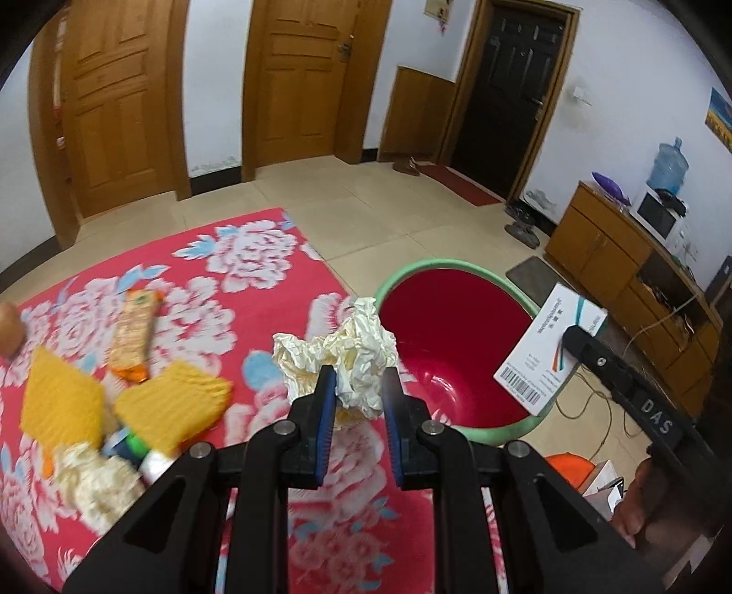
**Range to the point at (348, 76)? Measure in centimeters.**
164.7 centimeters

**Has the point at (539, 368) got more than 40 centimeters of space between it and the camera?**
No

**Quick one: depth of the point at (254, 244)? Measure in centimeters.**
32.4 centimeters

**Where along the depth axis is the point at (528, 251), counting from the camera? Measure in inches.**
63.3 inches

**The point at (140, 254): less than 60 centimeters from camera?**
Yes

